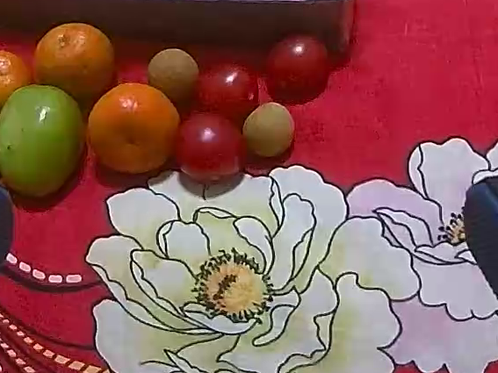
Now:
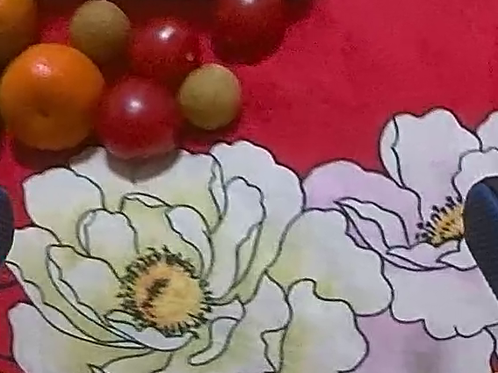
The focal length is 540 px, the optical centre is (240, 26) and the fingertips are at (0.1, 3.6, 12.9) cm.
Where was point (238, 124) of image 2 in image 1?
[291, 151]
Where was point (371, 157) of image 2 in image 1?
[401, 176]
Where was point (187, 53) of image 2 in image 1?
[249, 94]
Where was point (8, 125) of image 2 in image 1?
[92, 151]
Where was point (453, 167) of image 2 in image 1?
[467, 183]
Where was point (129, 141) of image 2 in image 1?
[202, 165]
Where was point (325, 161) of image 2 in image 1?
[364, 180]
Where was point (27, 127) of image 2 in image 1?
[116, 154]
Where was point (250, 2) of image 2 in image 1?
[300, 52]
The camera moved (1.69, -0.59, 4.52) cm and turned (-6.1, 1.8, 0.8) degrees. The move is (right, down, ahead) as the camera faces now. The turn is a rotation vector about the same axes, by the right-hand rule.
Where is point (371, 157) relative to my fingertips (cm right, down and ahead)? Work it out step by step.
In image 1: (401, 176)
Lens distortion: too large to triangulate
Depth: about 17.9 cm
Right of the camera: about 4.5 cm
Down from the camera: about 4.5 cm
Offset = (right, down, depth) - fingertips = (4.5, 4.5, 17.9) - (0.1, 3.6, 12.9) = (4.4, 0.9, 5.0) cm
Between the fingers? no
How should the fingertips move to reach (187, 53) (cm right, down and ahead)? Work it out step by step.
In image 1: (249, 94)
Lens distortion: small
Corrected for the turn = (249, 94) rotated by (6.1, -1.8, -0.8) degrees = (233, 36)
Shift in x = 233 - 187 = 46 px
Pixels from centre = 233 - 240 = -7 px
Depth = (focal length * move right - pixels from centre * move ahead) / shift = (540 * 1.69 - (-7) * 4.52) / 46 = (912.6 - (-31.64)) / 46 = 944.24 / 46 = 20.5 cm
Right of the camera = (x - centre x) * depth / focal length = (187 - 240) * 20.5 / 540 = -2.0 cm
Down from the camera = (y - centre y) * depth / focal length = (53 - 26) * 20.5 / 540 = 1.0 cm
Offset = (right, down, depth) - fingertips = (-2.0, 1.0, 20.5) - (0.1, 3.6, 12.9) = (-2.1, -2.6, 7.6) cm
Between the fingers? no
